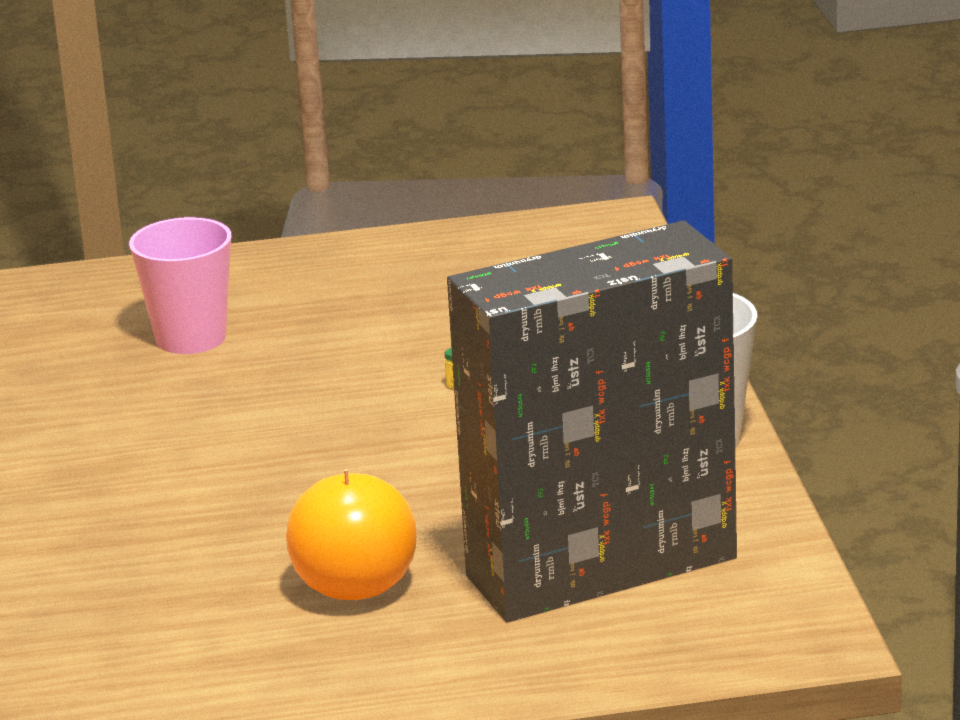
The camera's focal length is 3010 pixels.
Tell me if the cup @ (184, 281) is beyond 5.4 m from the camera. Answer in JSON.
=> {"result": false}
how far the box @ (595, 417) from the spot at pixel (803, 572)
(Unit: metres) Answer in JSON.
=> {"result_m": 0.18}
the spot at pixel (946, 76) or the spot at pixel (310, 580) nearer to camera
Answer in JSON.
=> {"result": "spot at pixel (310, 580)"}
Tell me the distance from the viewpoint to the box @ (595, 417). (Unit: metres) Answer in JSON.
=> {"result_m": 1.84}
